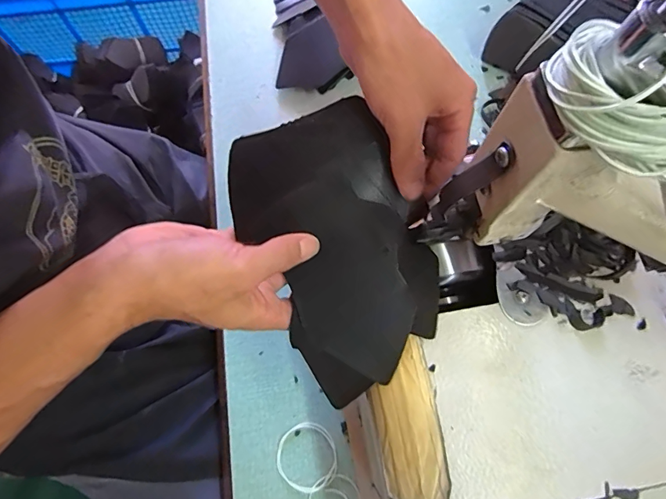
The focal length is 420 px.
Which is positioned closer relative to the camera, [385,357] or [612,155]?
[612,155]

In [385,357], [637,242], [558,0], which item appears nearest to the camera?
[637,242]

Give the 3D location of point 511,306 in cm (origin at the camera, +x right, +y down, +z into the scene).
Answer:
(12.9, 4.1, 30.4)

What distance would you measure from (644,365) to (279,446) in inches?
12.32

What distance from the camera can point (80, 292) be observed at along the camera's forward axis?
0.23 m

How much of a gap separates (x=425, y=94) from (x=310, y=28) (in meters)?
0.32

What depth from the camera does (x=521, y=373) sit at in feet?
0.95

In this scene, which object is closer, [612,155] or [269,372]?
[612,155]

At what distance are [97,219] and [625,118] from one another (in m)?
0.38

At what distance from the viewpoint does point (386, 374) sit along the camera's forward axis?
290 millimetres

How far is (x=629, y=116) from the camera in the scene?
0.476 feet

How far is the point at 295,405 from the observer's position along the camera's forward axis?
41.9cm

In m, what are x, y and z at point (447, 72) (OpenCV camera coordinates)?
(0.072, -0.111, 0.263)

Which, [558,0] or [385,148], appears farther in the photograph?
[558,0]

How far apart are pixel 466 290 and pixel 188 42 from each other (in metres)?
1.09

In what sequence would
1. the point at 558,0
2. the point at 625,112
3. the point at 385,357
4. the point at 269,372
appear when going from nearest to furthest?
the point at 625,112 < the point at 385,357 < the point at 269,372 < the point at 558,0

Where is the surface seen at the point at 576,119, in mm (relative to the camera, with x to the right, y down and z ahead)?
(90, -48, 155)

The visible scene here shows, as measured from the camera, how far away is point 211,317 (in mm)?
249

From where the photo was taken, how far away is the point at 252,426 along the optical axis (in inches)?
16.33

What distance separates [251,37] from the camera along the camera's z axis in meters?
0.56

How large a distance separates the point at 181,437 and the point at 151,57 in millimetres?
931

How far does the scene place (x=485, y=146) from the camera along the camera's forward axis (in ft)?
0.73

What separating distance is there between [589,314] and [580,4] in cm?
38.7
